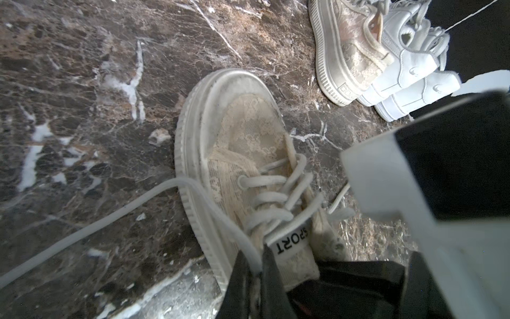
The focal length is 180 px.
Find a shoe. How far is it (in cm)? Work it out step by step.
Location: (353, 58)
Edge pixels: (316, 53), (385, 48)
Span in pixels = √((385 − 316)² + (53 − 48)²) = 69 px
Physical span ≈ 9.7 cm
Distance = focal length × physical span ÷ span in pixels = 180 × 9.7 ÷ 69 = 25.3 cm
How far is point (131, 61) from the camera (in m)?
0.15
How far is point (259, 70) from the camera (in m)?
0.23
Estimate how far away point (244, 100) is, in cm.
14.7
